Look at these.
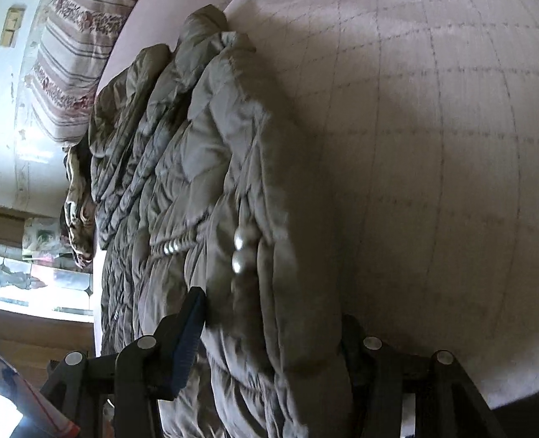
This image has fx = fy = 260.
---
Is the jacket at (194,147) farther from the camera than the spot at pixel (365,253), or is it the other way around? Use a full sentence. Between the jacket at (194,147) and the spot at pixel (365,253), the one lying at greater depth is the jacket at (194,147).
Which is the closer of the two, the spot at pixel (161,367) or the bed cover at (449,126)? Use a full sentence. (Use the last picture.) Of the spot at pixel (161,367) and the bed cover at (449,126), the shallower in depth is the spot at pixel (161,367).
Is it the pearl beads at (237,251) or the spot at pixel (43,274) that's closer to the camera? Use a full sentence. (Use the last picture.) Measured from the camera, the closer of the pearl beads at (237,251) and the spot at pixel (43,274) is the pearl beads at (237,251).
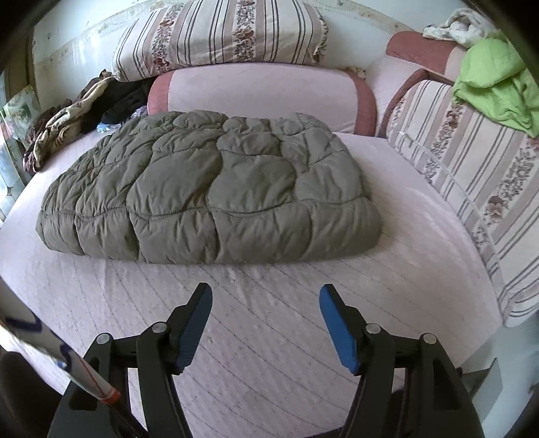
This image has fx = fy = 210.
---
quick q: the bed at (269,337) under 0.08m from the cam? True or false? false
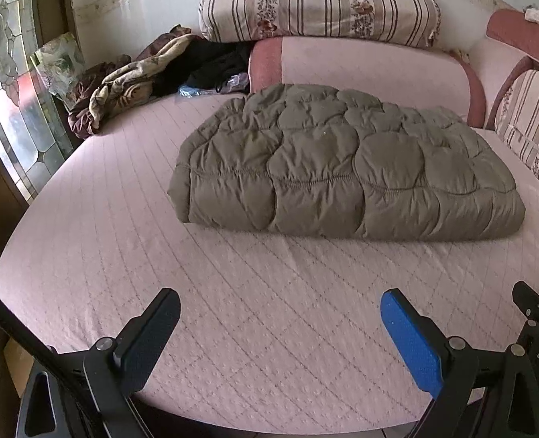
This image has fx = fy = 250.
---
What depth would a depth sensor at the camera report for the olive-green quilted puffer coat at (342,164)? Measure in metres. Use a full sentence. From the viewpoint of this photo, the olive-green quilted puffer coat at (342,164) is 0.268m away.
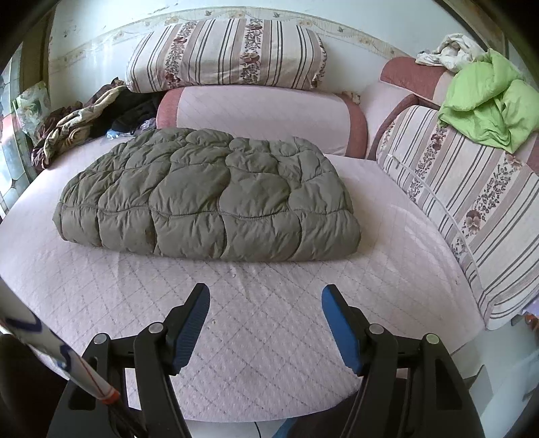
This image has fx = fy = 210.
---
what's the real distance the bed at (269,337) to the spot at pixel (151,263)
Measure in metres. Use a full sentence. distance from the bed at (269,337) to the spot at pixel (151,263) is roughly 0.213m
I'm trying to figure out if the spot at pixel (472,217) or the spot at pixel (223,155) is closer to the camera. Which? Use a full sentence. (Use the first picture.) For the spot at pixel (472,217) versus the spot at pixel (223,155), closer to the camera is the spot at pixel (472,217).
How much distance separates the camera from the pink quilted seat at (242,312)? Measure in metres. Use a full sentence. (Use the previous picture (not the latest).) In camera coordinates, the pink quilted seat at (242,312) has a depth of 0.254m.
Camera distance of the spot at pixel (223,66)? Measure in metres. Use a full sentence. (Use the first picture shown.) The spot at pixel (223,66) has a depth from the camera of 0.182m.
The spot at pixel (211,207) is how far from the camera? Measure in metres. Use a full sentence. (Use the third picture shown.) From where the picture was taken, the spot at pixel (211,207) is about 0.280m away.
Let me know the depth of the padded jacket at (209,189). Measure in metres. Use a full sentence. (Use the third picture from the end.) The padded jacket at (209,189) has a depth from the camera of 0.225m.
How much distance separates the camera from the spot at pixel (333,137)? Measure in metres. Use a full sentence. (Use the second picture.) The range from the camera to the spot at pixel (333,137) is 0.338m.
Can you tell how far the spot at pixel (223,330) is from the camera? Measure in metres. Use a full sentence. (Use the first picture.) The distance from the camera to the spot at pixel (223,330) is 0.098m.
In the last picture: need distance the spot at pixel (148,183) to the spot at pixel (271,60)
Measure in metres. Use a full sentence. The segment joining the spot at pixel (148,183) and the spot at pixel (271,60) has a length of 0.624m.
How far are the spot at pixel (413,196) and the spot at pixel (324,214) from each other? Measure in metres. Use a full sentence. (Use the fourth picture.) A straight line from the spot at pixel (413,196) to the spot at pixel (324,214) would be 0.491m long.
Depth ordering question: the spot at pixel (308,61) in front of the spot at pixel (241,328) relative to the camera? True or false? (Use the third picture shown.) false
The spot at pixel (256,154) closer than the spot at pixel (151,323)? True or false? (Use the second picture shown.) false
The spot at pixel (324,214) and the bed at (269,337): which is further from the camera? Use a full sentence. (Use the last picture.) Between the bed at (269,337) and the spot at pixel (324,214), the one that lies farther from the camera is the spot at pixel (324,214).
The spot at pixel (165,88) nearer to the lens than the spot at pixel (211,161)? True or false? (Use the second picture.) false
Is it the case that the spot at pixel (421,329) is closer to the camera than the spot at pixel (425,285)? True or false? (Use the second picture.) true
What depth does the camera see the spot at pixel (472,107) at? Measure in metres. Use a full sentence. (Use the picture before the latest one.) Along the camera's viewing axis, the spot at pixel (472,107) is 0.566m out.
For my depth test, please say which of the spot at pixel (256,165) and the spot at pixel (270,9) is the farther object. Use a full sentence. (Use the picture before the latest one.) Measured from the camera, the farther of the spot at pixel (256,165) and the spot at pixel (270,9) is the spot at pixel (270,9).
